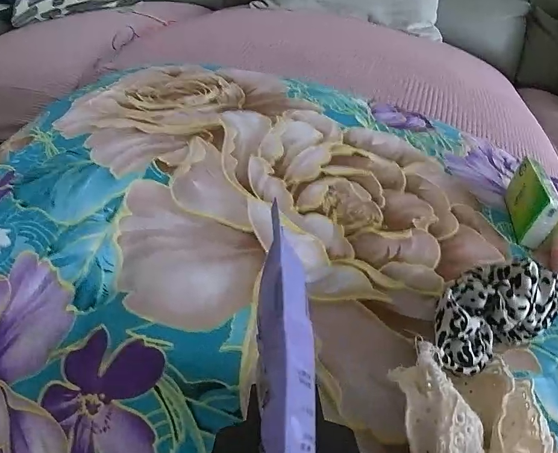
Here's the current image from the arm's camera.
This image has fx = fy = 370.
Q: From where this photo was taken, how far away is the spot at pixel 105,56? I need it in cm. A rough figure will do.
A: roughly 56 centimeters
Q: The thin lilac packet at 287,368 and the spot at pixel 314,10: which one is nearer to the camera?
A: the thin lilac packet at 287,368
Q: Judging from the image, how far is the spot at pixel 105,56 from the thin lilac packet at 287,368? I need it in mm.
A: roughly 667 millimeters
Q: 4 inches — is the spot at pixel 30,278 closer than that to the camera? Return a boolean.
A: false
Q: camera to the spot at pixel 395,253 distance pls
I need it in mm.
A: roughly 215 millimeters
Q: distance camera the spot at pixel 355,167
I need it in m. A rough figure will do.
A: roughly 0.28 meters
